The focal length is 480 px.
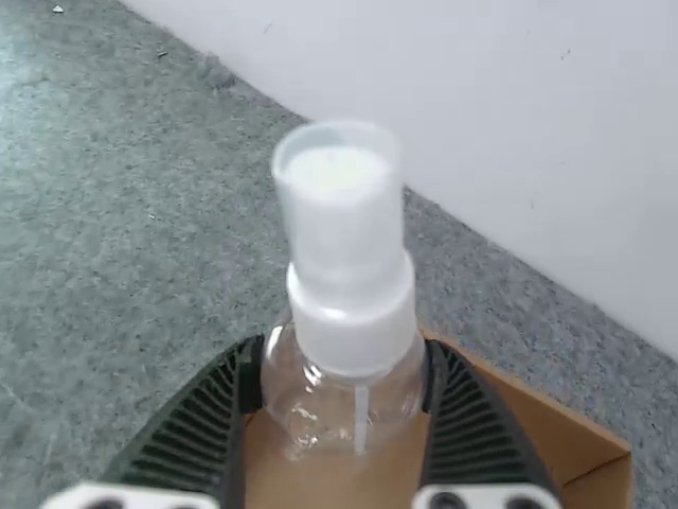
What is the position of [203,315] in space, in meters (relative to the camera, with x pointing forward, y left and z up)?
(0.296, 0.090, -0.037)

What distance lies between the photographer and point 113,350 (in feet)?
0.884

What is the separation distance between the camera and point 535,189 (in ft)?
1.157

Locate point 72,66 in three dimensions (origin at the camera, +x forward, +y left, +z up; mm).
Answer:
(415, 240, 164)

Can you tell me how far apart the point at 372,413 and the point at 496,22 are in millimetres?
270

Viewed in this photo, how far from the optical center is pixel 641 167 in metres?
0.297

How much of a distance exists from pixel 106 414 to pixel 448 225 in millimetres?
281

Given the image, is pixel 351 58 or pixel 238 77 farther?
pixel 238 77

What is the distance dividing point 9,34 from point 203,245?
11.83 inches

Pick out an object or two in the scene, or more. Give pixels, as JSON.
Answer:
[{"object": "clear bottle", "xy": [341, 396]}]

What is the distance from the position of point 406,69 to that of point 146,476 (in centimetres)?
33.7

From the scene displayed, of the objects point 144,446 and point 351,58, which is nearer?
point 144,446

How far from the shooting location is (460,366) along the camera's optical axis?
116mm

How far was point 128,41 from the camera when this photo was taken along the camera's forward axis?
0.450 metres

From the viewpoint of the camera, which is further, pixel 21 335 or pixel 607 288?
pixel 607 288

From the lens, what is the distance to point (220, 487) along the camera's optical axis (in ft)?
0.266

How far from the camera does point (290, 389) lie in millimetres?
117

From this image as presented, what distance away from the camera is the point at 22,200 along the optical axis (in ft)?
1.041
